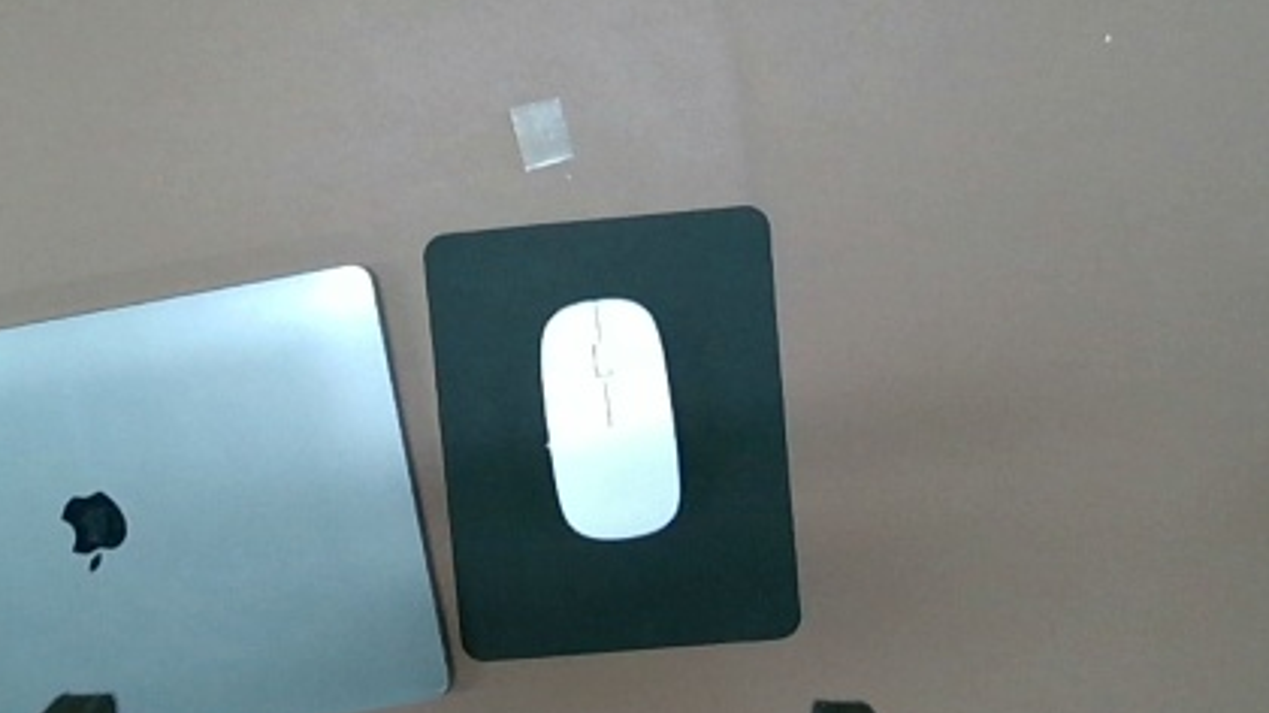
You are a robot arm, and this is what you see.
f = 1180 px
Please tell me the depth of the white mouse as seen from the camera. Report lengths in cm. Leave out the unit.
54.3
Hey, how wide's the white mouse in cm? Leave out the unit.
5.7
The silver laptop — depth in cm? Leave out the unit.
55.8
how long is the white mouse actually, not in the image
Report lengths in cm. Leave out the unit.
11.1
